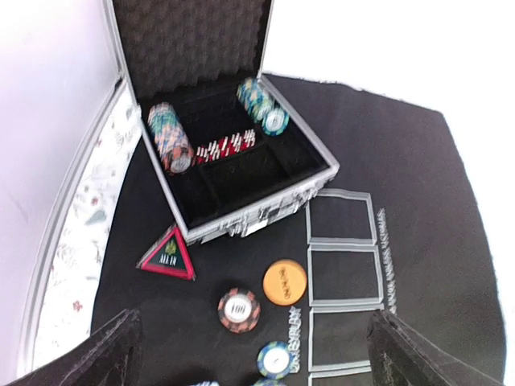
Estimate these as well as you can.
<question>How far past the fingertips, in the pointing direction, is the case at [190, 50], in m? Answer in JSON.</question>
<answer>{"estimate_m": 0.308}</answer>
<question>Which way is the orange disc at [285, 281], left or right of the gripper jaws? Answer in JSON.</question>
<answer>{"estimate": "right"}</answer>
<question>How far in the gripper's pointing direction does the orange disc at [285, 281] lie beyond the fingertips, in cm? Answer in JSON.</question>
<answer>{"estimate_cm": 16.3}</answer>
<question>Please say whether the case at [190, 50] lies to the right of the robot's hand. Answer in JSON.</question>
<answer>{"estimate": false}</answer>
